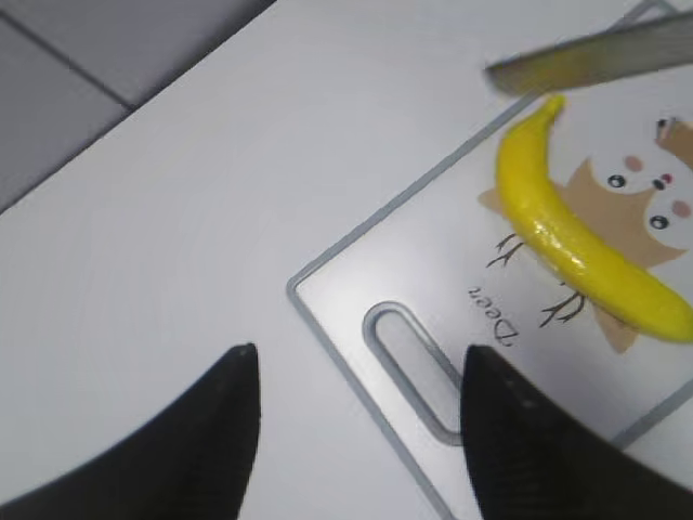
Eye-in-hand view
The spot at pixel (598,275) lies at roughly 33.1 centimeters from the camera.
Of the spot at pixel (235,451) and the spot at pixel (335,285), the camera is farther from the spot at pixel (335,285).
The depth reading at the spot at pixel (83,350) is 42.9 centimeters.
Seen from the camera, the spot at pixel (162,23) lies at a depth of 43.1 centimeters.
